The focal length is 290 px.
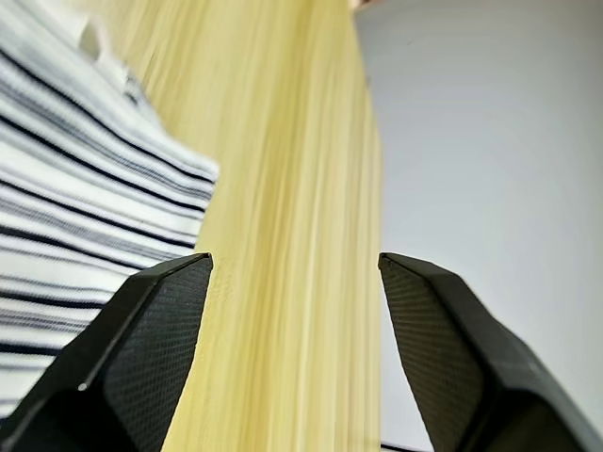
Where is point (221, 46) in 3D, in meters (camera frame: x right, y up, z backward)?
(-0.063, 0.158, -0.230)

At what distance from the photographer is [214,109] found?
0.216 meters

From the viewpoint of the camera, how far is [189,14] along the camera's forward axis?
199mm

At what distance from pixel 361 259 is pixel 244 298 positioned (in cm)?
40.0

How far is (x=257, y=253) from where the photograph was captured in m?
0.255

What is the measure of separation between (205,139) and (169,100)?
0.034 meters

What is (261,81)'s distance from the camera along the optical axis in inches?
11.14

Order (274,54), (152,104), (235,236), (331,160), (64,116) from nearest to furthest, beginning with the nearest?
(64,116) → (152,104) → (235,236) → (274,54) → (331,160)

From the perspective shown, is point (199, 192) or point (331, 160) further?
point (331, 160)

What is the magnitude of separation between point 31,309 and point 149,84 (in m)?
0.132

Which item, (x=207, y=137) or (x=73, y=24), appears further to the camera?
(x=207, y=137)

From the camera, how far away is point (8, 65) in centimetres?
10.2

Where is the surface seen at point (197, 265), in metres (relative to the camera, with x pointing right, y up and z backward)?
(-0.031, -0.006, -0.087)

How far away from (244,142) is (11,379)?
21.0 centimetres

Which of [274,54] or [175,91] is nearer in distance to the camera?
[175,91]

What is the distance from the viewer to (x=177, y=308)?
0.074 meters

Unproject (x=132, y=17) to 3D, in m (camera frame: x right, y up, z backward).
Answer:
(-0.093, 0.126, -0.157)

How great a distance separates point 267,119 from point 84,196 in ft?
0.653

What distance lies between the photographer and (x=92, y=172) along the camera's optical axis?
13.5 cm

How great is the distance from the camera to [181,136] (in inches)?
7.31

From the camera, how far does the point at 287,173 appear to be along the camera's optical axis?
319 millimetres

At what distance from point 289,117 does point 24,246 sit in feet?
0.937

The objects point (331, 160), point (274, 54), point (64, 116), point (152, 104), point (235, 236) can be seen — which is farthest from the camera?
point (331, 160)
